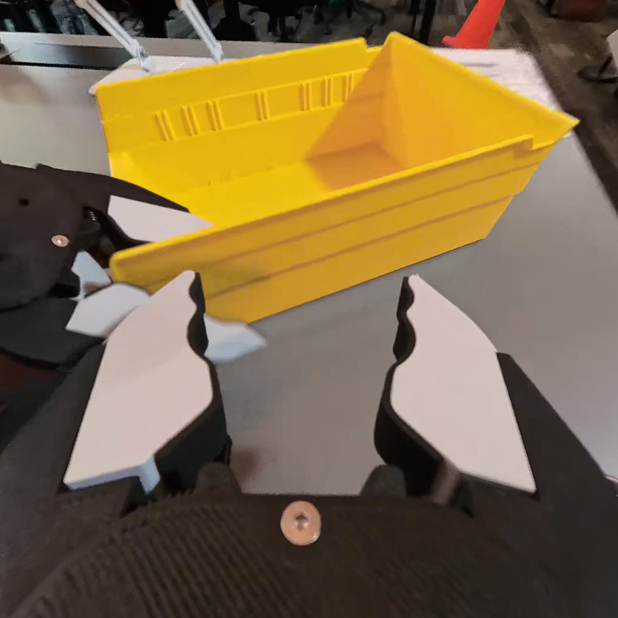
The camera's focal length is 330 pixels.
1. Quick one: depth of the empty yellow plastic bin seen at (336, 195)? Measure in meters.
0.173
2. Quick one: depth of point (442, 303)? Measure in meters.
0.109
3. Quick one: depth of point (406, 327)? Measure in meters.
0.100
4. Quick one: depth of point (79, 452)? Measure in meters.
0.064
